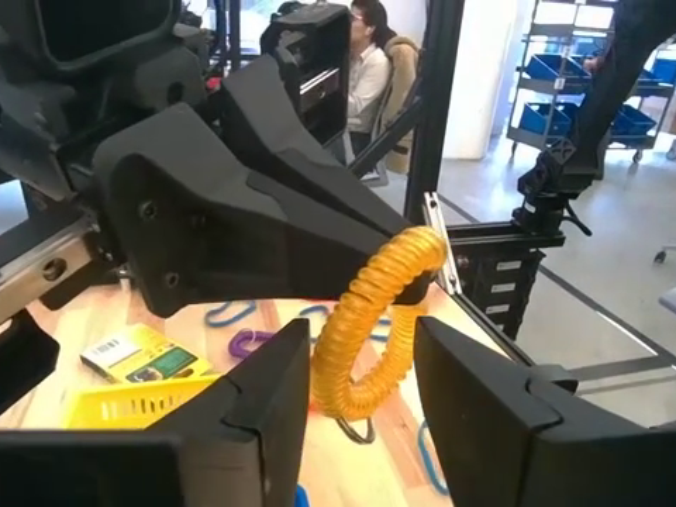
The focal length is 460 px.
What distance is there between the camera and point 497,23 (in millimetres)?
3697

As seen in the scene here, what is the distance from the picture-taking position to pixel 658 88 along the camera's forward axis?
460.8cm

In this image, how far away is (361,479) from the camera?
1.146 feet

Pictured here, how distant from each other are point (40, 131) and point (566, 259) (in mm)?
3048

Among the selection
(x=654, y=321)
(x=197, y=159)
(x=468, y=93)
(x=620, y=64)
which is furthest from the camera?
(x=468, y=93)

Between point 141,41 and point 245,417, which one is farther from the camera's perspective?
point 141,41

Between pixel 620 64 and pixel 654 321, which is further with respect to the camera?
pixel 654 321

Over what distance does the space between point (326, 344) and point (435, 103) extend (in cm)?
56.1

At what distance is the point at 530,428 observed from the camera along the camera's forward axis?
60 millimetres

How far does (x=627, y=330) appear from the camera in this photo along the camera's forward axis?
83.81 inches

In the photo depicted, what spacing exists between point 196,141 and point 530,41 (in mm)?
4744

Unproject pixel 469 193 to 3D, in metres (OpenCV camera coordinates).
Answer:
(0.996, -0.454, 3.494)

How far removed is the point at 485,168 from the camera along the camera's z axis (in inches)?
162.87

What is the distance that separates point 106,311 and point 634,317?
243.7cm

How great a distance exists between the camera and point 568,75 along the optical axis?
12.739 feet

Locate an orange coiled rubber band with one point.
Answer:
[368,331]

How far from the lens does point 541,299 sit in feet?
7.70

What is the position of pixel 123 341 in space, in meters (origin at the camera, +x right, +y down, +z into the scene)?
(-0.225, 0.092, 0.469)
